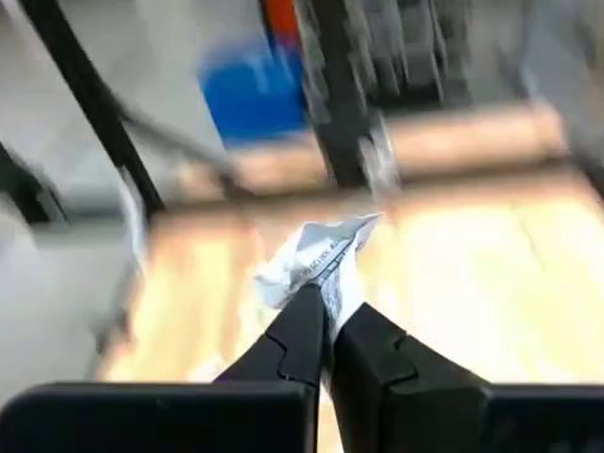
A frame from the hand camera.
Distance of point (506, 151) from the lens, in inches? It's about 29 in away.
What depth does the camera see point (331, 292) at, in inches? It's 4 in away.
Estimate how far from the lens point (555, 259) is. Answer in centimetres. 57 cm from the camera.
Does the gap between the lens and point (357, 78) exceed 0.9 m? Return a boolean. False
